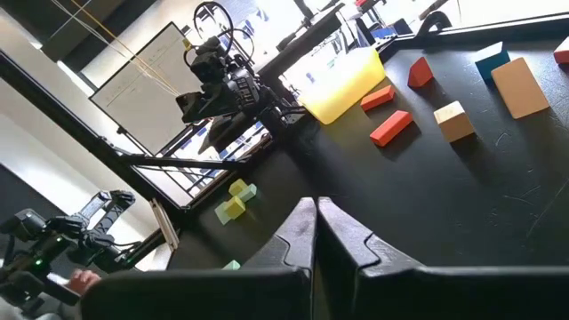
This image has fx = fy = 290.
> Which way must the orange block seen at (400, 119) move to be centred horizontally in the photo, right or left?
left
> Horizontal centring check: should the blue cube seen at (492, 57) move left or right, with the camera held still?
left
> The orange block seen at (400, 119) stays where it is. Does the blue cube seen at (492, 57) need to move up or down in the image to get there?
down
